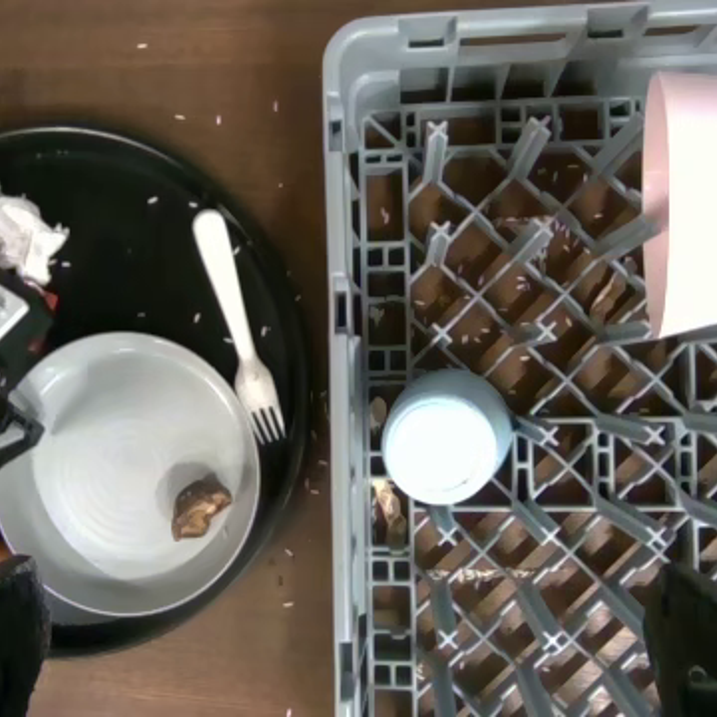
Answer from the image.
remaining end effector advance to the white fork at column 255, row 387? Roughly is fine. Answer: around 30 centimeters
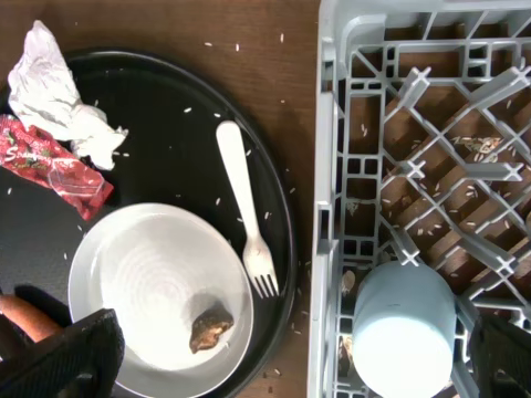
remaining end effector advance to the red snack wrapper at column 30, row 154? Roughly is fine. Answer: around 26 centimeters
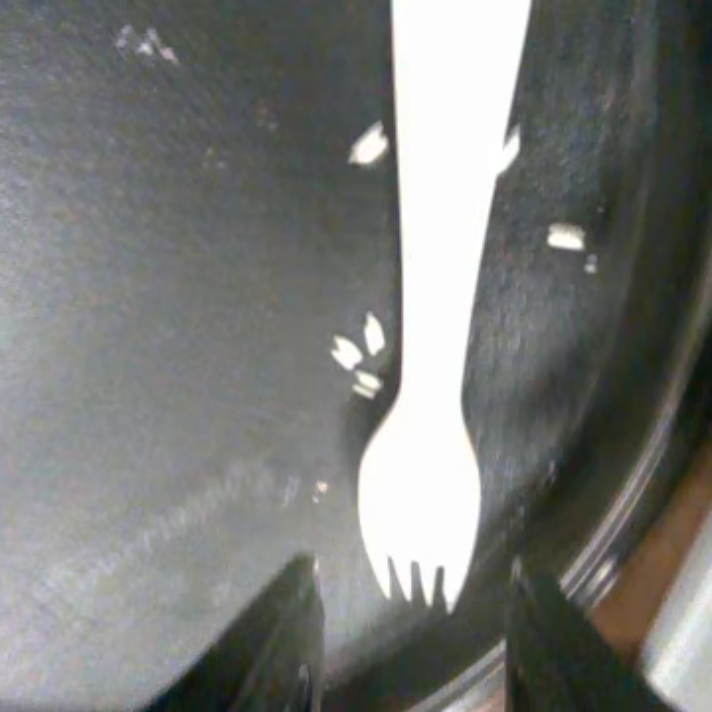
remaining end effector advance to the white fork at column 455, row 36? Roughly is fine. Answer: around 4 centimeters
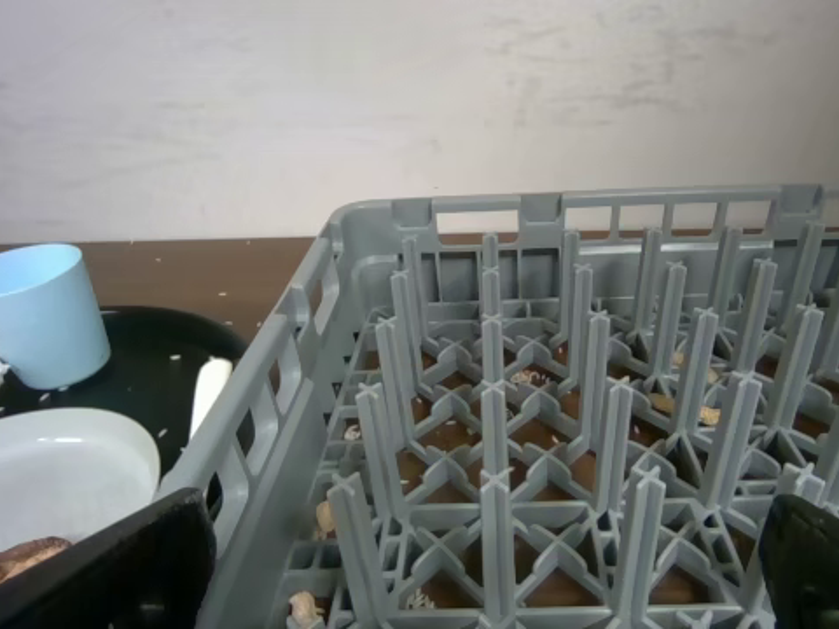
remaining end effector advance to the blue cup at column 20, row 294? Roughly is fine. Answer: around 25 centimeters
